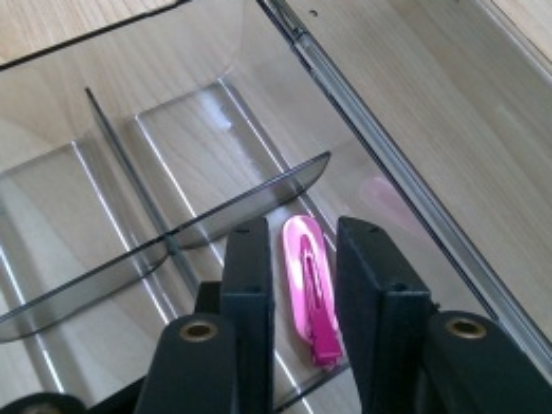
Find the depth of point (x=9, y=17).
Looks like 19.3 cm.

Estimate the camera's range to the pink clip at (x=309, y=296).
The depth is 15.1 cm.

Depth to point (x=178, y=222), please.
Roughly 16.4 cm.

